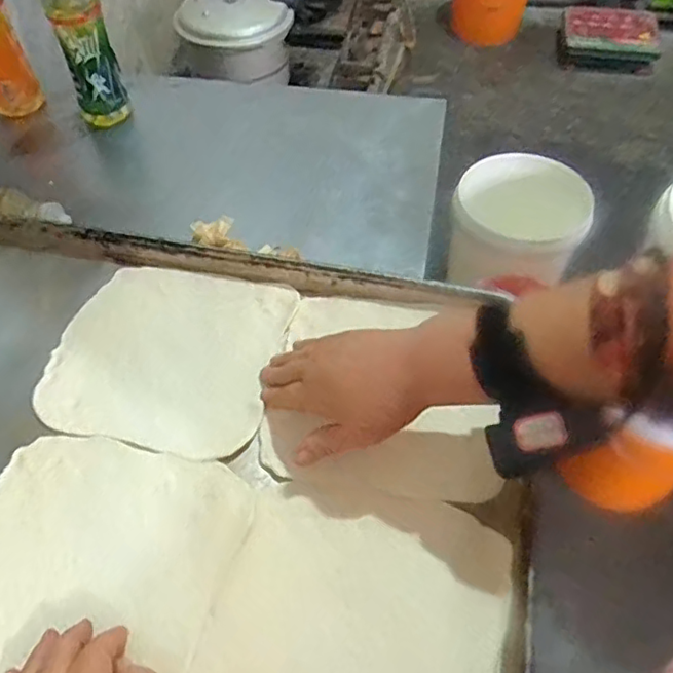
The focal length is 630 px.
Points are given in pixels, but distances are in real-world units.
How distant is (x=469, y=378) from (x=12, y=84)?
0.81m

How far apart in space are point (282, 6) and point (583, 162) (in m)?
1.21

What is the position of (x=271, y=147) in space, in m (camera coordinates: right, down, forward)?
(-0.088, -0.255, 0.839)

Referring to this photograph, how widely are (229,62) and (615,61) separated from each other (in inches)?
61.75

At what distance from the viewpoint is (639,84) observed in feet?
7.59

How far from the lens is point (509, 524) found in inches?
17.82

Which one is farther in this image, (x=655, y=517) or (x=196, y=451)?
(x=655, y=517)

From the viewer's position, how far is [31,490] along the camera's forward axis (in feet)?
1.52

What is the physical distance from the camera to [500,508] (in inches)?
17.96

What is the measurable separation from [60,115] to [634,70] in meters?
2.15

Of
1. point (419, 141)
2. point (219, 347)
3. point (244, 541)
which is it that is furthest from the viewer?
point (419, 141)

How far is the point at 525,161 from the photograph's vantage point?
1.53 meters

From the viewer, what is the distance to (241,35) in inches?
58.56

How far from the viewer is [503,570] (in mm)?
430

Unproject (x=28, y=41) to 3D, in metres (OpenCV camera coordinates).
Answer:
(-0.462, -0.442, 0.913)

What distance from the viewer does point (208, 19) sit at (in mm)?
1434

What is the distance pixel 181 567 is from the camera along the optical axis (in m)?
0.43

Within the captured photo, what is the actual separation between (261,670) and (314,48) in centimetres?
161.8

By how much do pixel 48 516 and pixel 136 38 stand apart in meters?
1.41

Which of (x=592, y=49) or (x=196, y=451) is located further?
(x=592, y=49)

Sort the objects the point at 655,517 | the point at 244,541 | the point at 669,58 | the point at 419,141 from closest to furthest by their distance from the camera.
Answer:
the point at 244,541, the point at 419,141, the point at 655,517, the point at 669,58

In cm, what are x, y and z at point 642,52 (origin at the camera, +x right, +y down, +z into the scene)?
(109.8, -102.0, 228.8)

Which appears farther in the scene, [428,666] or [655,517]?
[655,517]
